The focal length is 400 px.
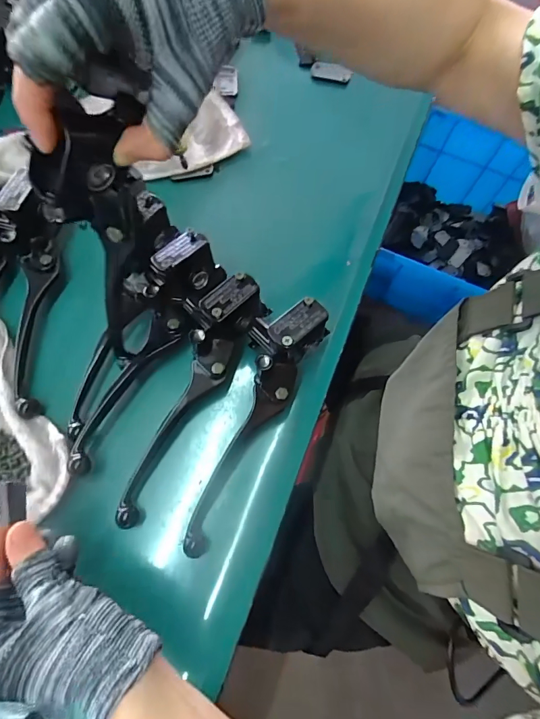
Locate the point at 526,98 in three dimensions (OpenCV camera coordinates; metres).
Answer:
(0.161, -0.164, 0.252)

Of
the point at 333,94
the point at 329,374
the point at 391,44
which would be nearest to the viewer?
the point at 391,44

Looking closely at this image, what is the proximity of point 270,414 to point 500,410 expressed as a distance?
0.182m

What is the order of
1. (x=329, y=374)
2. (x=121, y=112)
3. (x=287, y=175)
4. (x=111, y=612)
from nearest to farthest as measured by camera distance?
1. (x=121, y=112)
2. (x=111, y=612)
3. (x=329, y=374)
4. (x=287, y=175)

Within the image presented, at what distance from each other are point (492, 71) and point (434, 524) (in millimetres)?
306

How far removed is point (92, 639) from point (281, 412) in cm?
20.6

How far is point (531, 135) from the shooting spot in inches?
10.56

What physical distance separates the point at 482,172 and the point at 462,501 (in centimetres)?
86.1

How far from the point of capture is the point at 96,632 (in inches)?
9.22

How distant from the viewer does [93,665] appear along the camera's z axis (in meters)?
0.225

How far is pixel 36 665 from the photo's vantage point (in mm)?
222

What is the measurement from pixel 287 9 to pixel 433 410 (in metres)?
0.258

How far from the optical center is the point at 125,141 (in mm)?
217

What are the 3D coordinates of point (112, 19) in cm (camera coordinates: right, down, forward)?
(-6.7, -14.5, 17.2)

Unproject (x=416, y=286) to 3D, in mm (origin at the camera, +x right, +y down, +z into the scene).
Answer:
(257, -127, 702)

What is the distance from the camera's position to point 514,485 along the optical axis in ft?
0.713

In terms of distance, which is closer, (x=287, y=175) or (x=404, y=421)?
(x=404, y=421)

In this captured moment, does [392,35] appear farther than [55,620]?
Yes

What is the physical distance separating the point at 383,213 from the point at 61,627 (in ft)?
1.530

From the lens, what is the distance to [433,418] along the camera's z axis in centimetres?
27.4

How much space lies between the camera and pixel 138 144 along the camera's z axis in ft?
0.711

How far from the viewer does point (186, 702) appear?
0.241 meters
